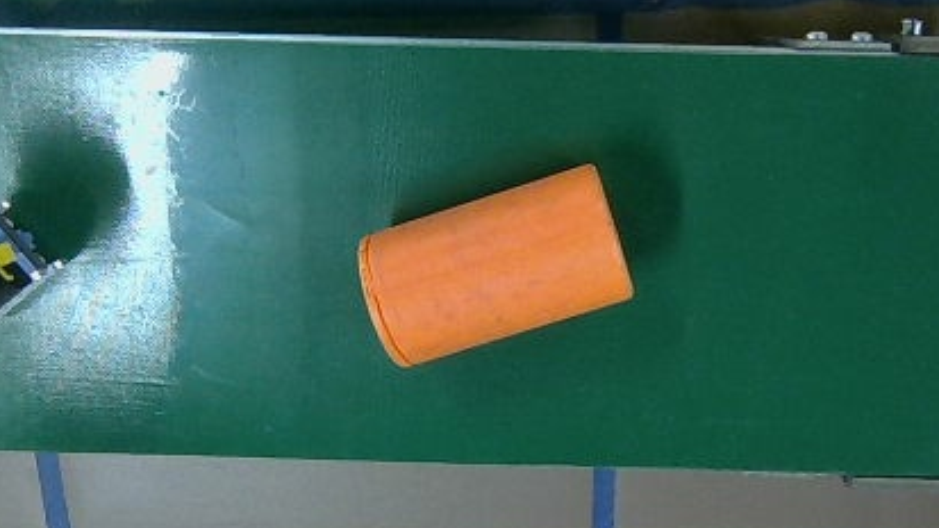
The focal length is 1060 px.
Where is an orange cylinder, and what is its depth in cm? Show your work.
Pixel: (521, 258)
Edges: (369, 306), (615, 229)
Span in pixels = √((615 - 369)² + (306 - 229)²) = 258 px
Physical span ≈ 8.2 cm
Depth = focal length · physical span / span in pixels = 1060 · 8.2 / 258 = 33.7 cm
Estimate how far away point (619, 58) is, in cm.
34.5
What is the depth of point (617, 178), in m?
0.358
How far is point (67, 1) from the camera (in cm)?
40.6
